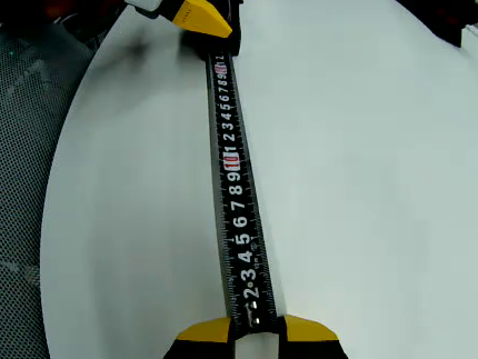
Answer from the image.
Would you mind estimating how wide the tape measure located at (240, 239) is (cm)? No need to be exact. It's about 2 centimeters across.
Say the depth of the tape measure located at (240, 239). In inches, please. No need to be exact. 5 inches, roughly.
